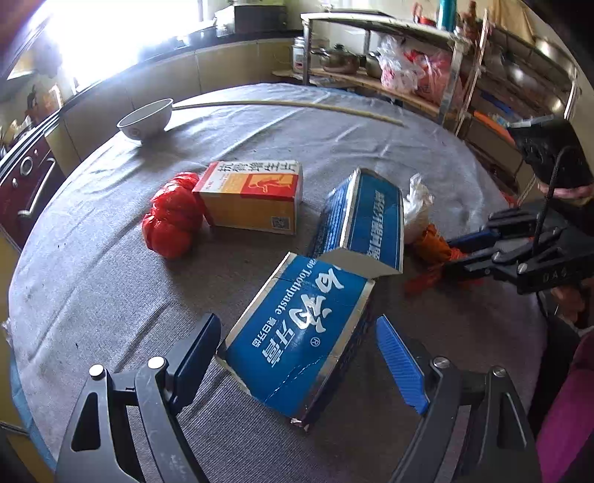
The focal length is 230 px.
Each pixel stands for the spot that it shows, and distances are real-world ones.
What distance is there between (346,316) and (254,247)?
0.102 meters

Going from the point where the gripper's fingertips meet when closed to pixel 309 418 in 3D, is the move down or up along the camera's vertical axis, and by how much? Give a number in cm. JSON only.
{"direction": "down", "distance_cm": 4.8}

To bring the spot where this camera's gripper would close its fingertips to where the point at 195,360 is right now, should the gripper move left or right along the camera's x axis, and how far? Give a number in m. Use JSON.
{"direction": "left", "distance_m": 0.041}

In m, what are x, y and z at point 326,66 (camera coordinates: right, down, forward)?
(0.129, -0.819, 0.731)

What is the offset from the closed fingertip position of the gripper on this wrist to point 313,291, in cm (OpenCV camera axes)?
(0.9, -1.5, -0.7)

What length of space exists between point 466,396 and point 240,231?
196mm

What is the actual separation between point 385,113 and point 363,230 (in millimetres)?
402

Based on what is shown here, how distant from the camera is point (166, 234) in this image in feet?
0.513

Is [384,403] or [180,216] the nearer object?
[384,403]

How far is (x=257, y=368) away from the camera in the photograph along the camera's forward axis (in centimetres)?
10.0

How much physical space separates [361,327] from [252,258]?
0.102 m

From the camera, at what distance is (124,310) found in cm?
14.9

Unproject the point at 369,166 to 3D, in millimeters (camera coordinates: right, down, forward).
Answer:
(92, -112, 263)

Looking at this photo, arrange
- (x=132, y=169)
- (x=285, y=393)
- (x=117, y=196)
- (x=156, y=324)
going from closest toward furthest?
(x=285, y=393)
(x=156, y=324)
(x=117, y=196)
(x=132, y=169)

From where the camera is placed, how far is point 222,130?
1.040ft

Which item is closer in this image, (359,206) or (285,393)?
(285,393)

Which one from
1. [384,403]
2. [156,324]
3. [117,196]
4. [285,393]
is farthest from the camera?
[117,196]

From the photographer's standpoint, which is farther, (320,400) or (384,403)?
(384,403)

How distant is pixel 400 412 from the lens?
11.5 centimetres

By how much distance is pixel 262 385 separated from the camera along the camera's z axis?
95mm

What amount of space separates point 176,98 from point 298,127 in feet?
3.958

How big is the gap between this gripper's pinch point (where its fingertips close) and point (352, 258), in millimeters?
47

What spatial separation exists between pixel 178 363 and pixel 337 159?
272mm

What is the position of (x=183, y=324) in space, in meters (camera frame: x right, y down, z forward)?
(-0.083, 0.051, 0.148)

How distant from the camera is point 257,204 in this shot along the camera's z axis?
0.165 meters

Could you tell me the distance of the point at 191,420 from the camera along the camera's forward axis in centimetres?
10.9

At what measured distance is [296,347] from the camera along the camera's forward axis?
0.106 meters
